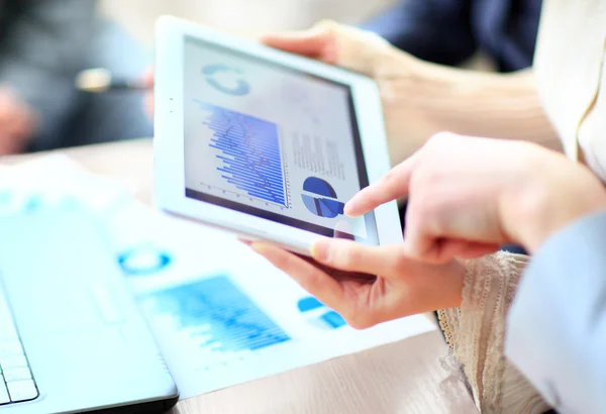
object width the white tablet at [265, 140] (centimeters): 15
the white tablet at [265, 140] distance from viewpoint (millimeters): 783
